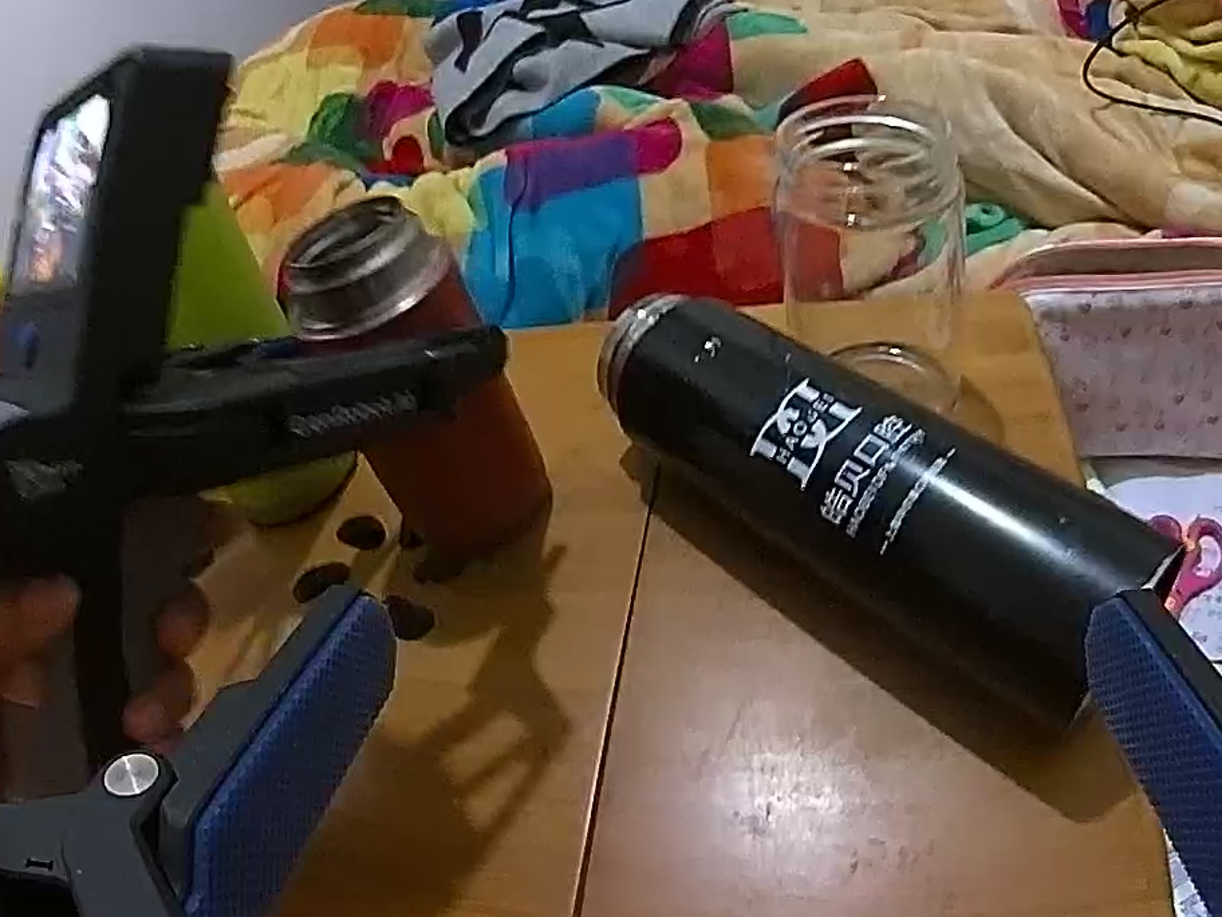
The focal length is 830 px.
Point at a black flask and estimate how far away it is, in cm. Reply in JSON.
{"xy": [887, 498], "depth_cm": 22.1}
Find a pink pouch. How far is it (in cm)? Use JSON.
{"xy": [1155, 350], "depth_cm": 45.5}
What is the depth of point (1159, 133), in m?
0.625
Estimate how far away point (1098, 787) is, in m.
0.199
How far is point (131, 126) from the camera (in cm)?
13.8
